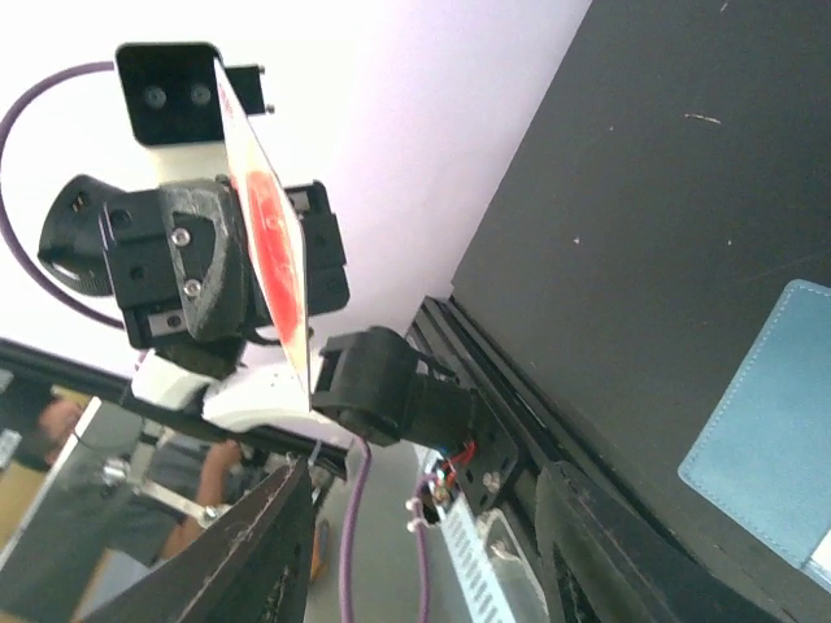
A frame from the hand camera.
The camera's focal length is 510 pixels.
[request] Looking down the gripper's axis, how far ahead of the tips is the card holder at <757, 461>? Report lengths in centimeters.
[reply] 9.6 centimeters.
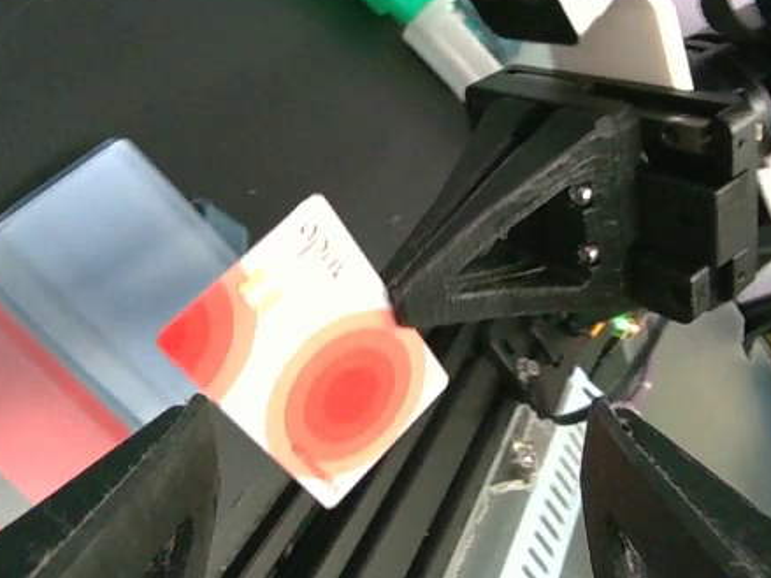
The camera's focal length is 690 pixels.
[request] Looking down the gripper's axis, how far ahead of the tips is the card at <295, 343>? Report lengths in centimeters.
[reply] 6.9 centimeters.
